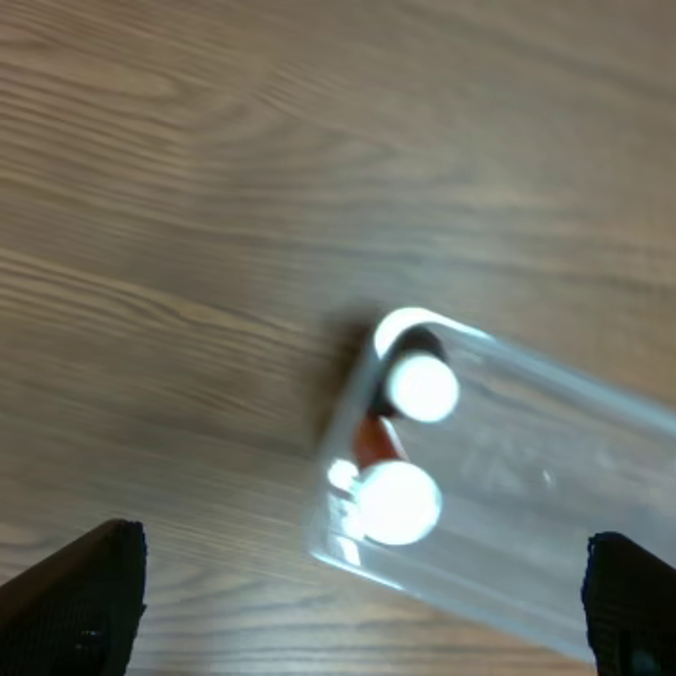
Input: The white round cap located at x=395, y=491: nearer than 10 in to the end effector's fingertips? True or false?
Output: True.
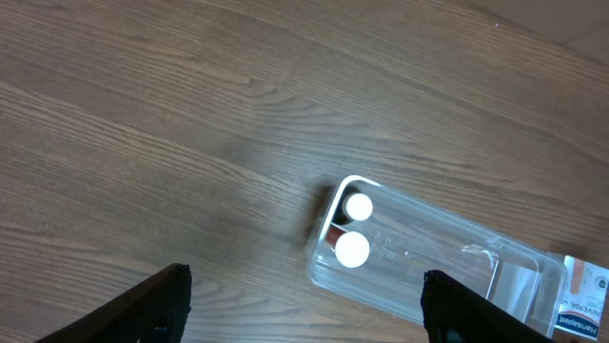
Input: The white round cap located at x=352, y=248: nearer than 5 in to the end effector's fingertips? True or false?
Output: False.
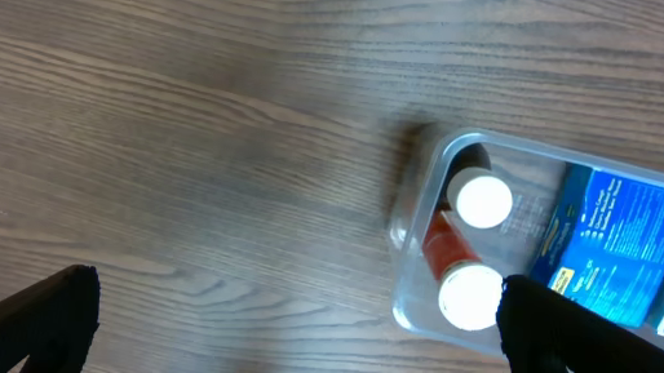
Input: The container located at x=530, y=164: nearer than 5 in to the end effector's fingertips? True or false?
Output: False.
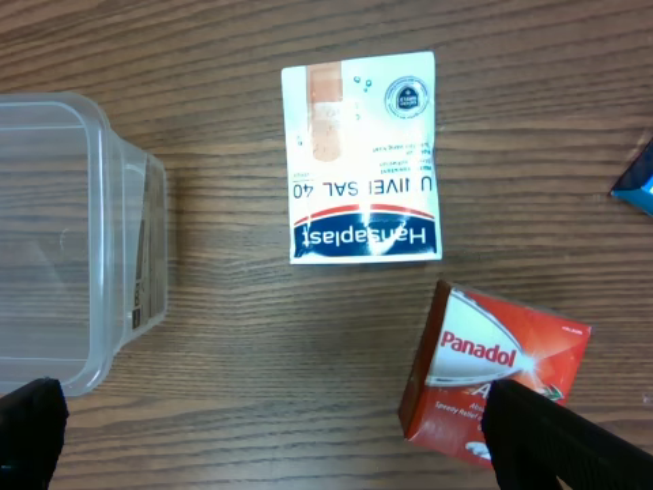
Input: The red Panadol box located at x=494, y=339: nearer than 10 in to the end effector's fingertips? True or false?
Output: True.
